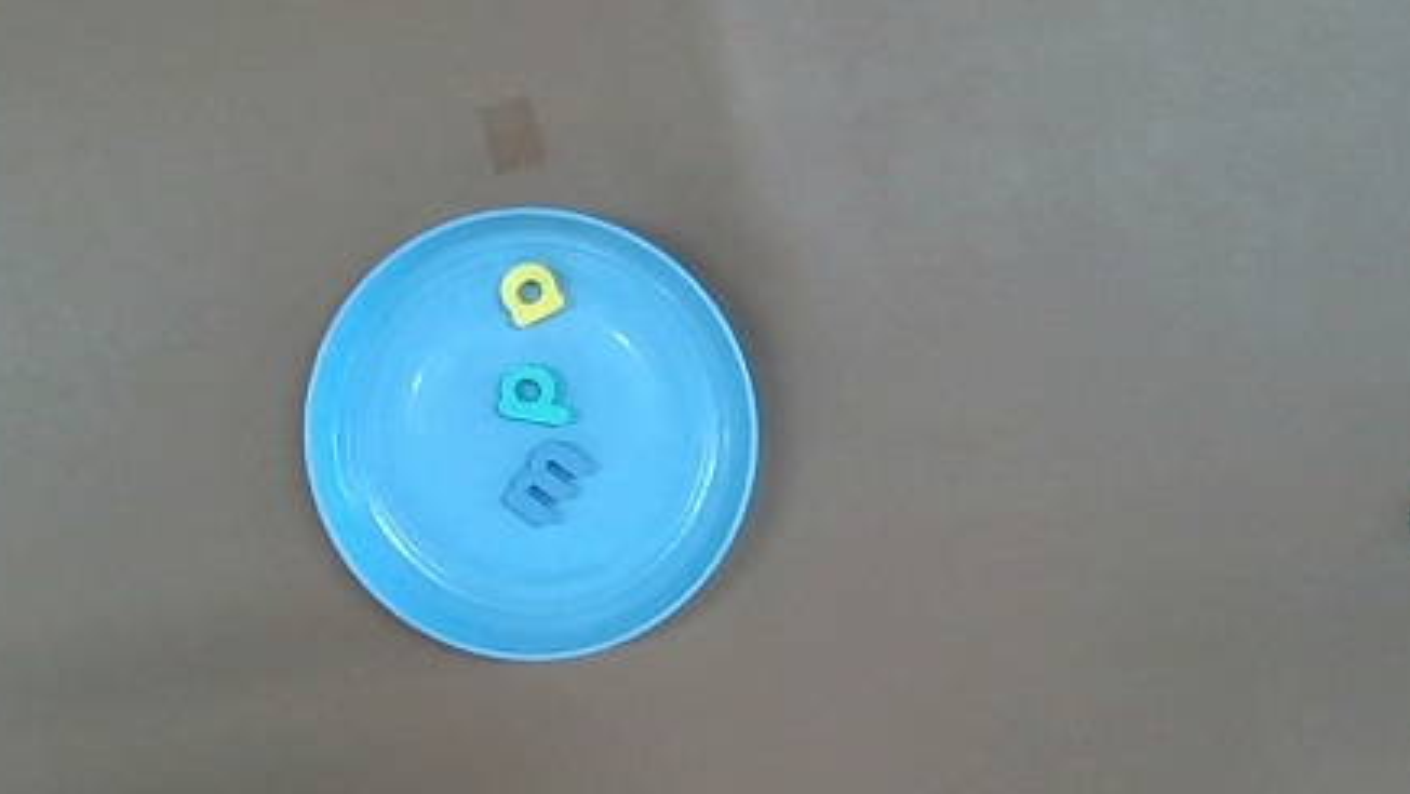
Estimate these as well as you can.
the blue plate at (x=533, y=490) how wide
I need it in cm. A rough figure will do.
Around 20 centimetres across.
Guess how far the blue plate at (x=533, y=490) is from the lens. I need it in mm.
565 millimetres.
